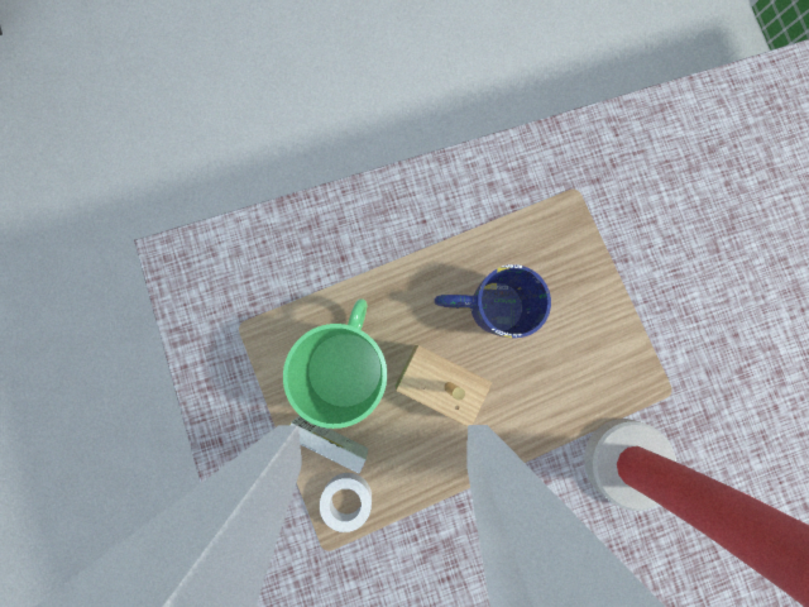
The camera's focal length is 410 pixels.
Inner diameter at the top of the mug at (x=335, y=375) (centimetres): 8.3 centimeters
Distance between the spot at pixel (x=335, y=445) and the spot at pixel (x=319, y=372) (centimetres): 8.3 centimeters
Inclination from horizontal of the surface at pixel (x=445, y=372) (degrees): 0°
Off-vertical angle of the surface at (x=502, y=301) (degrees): 90°
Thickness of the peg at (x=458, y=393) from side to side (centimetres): 1.1 centimeters
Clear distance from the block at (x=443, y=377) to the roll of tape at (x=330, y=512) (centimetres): 10.0 centimeters
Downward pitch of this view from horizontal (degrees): 84°
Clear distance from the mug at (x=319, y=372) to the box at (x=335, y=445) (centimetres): 1.8 centimeters
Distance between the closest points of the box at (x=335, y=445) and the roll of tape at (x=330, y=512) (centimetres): 1.5 centimeters
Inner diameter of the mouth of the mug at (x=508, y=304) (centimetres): 6.4 centimeters
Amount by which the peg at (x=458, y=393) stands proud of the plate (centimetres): 5.3 centimeters
